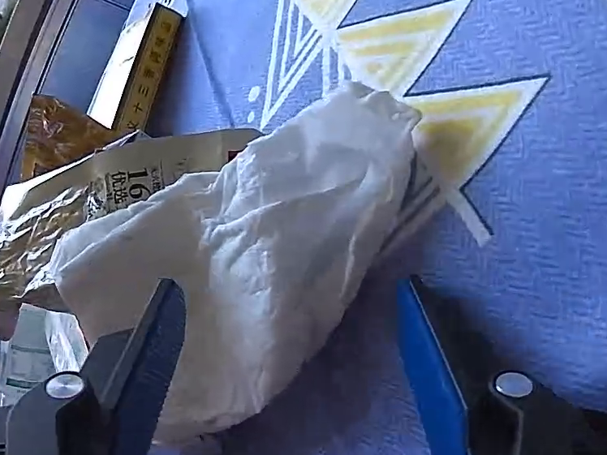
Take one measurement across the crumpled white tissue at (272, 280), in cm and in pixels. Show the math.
True size ≈ 6.1 cm
Endpoints: (215, 173), (313, 356)
Apparent size = sqrt((313 - 215)^2 + (356 - 173)^2) = 208 px
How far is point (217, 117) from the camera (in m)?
0.234
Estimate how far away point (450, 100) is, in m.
0.127
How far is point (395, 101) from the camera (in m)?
0.134
